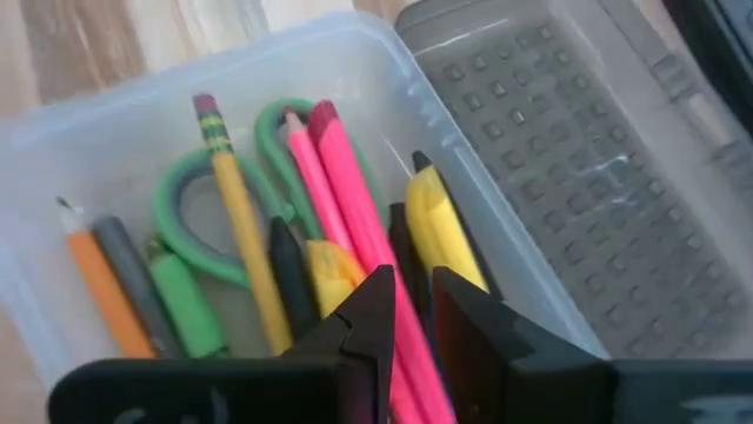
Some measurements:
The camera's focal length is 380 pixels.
### Please estimate how far the pink pen seen at (301,146) lies ahead of the gripper tips along its pointing axis. Answer in millimeters.
I'd say 33 millimeters.

### Compute the depth of the green pen seen at (197,325) in camera coordinates. Answer in millimeters.
I'd estimate 115 millimeters.

### Which way is the green pen seen at (197,325) from the fingertips, left or right, and how far, in millimeters?
About 65 millimeters to the left.

### Compute the x-y correction (gripper frame, no approach) needed to point the gripper at the pink pen seen at (301,146). Answer in millimeters.
Adjust 36 millimeters to the left and 32 millimeters up.

### need the TCP aimed at the green pen seen at (197,325), camera frame up or down?
Needs to go down.

